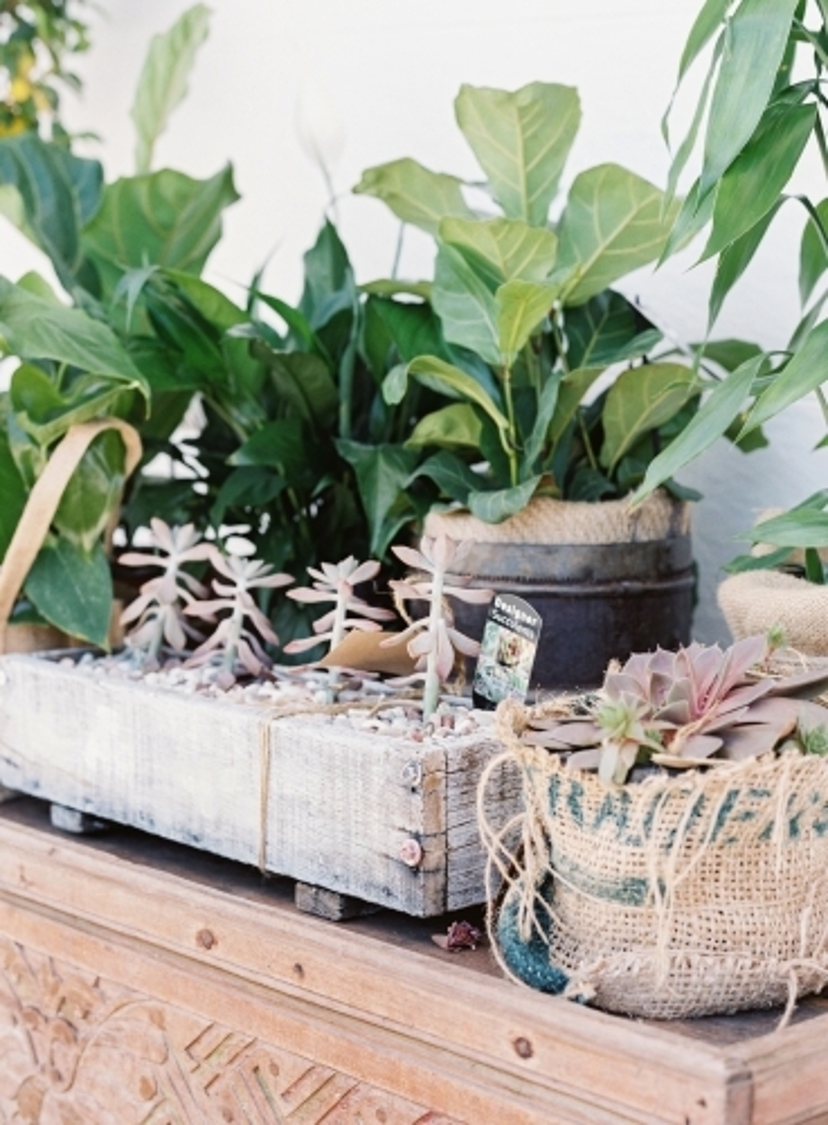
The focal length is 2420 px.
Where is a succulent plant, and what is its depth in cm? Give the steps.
Position in the image: (437, 622)
Endpoints: (426, 718), (437, 536)
Size in the image = √((437 - 426)² + (718 - 536)²) = 182 px
Actual size ≈ 13.4 cm
Distance = focal length × actual size / size in the image = 2420 × 13.4 / 182 = 178.2 cm
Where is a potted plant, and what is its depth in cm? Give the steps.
Position in the image: (550, 381)
Endpoints: (496, 93), (599, 678)
Size in the image = √((599 - 496)² + (678 - 93)²) = 594 px
Actual size ≈ 47.5 cm
Distance = focal length × actual size / size in the image = 2420 × 47.5 / 594 = 193.5 cm
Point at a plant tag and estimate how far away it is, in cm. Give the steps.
Position in the image: (507, 651)
Endpoints: (493, 707), (518, 599)
Size in the image = √((518 - 493)² + (707 - 599)²) = 111 px
Actual size ≈ 8.1 cm
Distance = focal length × actual size / size in the image = 2420 × 8.1 / 111 = 176.6 cm
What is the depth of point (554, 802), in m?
1.560
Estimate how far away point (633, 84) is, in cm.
224.4
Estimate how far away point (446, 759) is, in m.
1.676
